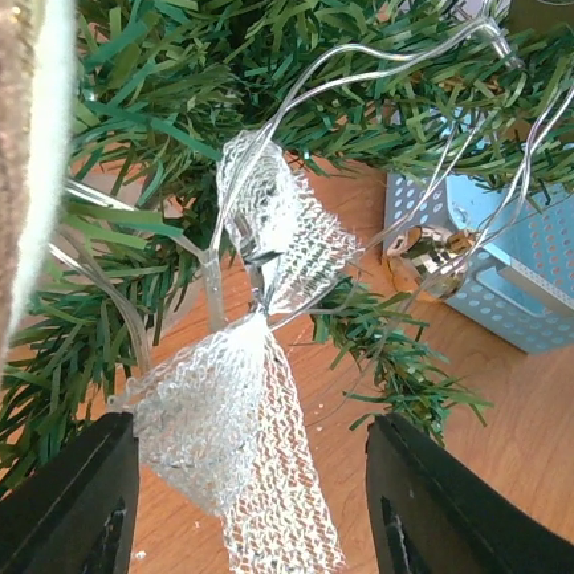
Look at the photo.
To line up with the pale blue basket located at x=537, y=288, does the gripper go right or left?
right
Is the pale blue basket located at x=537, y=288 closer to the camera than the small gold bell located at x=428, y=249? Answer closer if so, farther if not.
farther
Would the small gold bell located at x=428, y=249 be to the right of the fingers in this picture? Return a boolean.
true
